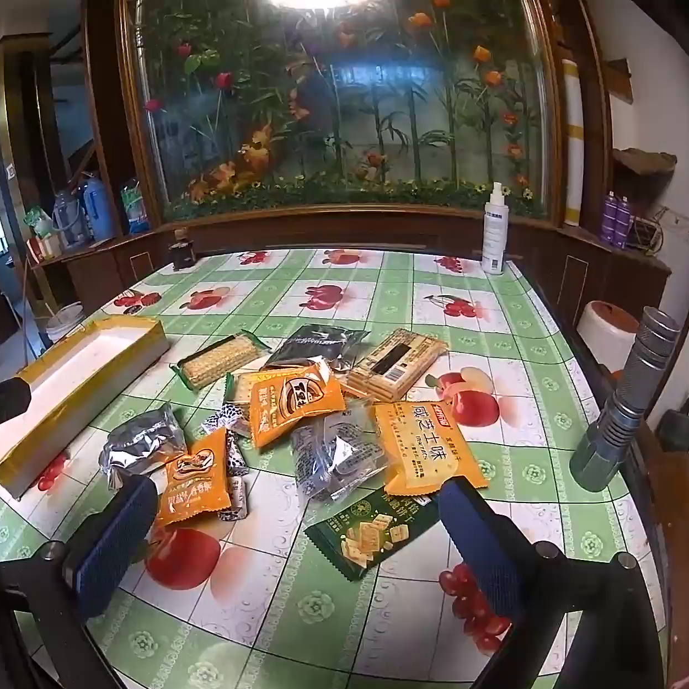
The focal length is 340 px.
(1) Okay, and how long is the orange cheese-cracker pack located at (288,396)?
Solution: 8.1 cm.
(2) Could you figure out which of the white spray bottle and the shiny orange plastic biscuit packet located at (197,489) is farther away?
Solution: The white spray bottle.
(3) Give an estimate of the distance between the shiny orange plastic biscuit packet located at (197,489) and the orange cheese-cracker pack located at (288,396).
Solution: 10.8 cm.
